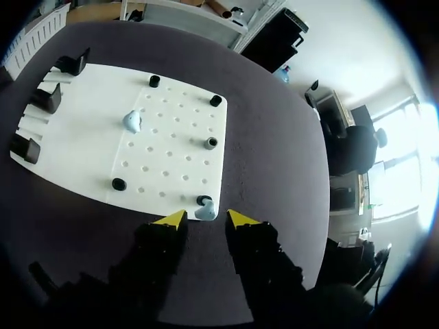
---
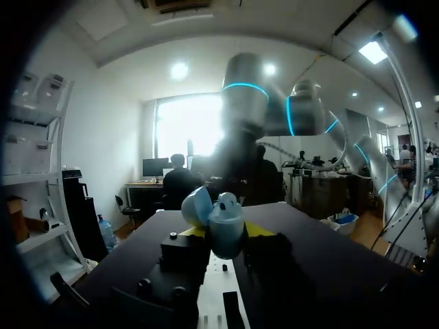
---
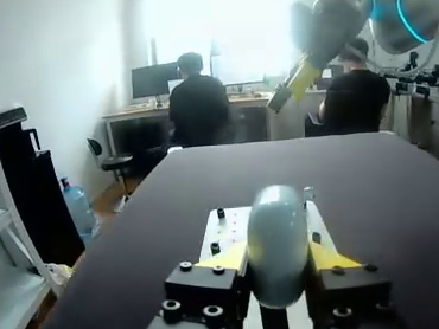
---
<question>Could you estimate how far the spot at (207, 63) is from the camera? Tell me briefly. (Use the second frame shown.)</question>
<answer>181.9 centimeters from the camera.</answer>
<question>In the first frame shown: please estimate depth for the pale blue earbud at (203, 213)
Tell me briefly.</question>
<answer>Depth: 10.7 centimeters.</answer>
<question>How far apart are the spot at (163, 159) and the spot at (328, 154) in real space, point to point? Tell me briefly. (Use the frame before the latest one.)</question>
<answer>Around 327.1 centimeters.</answer>
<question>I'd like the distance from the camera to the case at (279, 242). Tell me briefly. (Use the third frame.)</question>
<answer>That's 8.6 centimeters.</answer>
